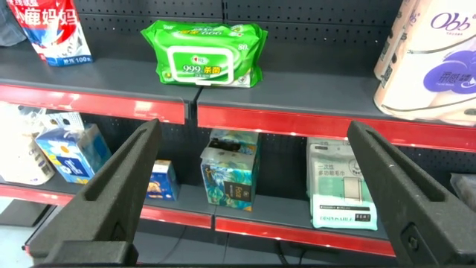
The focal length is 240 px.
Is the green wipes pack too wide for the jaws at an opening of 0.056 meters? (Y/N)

Y

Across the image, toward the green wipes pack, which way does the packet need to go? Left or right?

right

